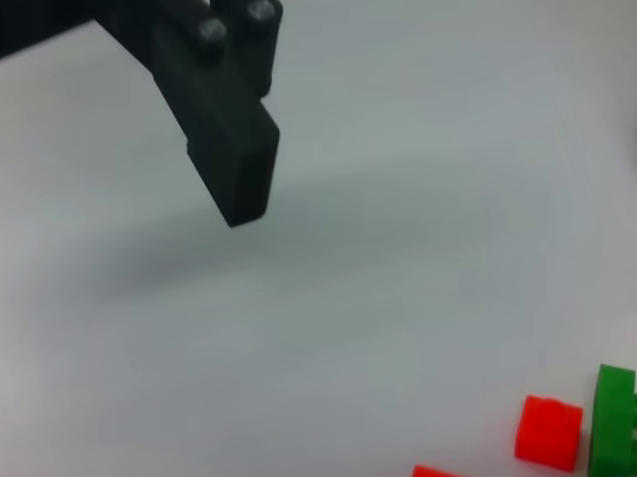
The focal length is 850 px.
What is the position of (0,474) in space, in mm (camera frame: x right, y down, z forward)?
(-93, 69, 251)

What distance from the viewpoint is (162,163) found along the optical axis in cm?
36.5

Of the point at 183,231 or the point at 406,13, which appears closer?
the point at 183,231

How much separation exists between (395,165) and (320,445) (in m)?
0.14

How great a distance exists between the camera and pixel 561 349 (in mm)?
268

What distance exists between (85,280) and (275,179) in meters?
0.09

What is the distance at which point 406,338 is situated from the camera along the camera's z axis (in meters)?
0.28

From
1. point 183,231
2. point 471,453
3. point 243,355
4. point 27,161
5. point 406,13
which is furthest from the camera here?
point 406,13

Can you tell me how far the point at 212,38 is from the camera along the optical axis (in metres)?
0.19

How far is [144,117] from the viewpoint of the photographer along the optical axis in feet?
1.30

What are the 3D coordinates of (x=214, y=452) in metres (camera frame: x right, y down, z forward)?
(-0.030, 0.062, 0.250)

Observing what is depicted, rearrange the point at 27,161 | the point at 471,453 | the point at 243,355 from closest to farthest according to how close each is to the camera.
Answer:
the point at 471,453
the point at 243,355
the point at 27,161

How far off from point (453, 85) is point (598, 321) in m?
0.15

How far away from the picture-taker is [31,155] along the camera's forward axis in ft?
1.25

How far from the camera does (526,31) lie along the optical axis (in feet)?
1.38

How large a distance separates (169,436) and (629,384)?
0.13m

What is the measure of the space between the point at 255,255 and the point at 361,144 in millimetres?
79

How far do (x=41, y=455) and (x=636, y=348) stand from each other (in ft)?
0.59

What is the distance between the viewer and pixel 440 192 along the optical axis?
1.089 feet

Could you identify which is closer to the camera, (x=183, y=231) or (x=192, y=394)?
(x=192, y=394)

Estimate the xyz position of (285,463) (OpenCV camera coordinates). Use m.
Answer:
(-0.009, 0.064, 0.245)

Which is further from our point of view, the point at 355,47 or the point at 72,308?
the point at 355,47

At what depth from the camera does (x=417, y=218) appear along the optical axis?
321 millimetres
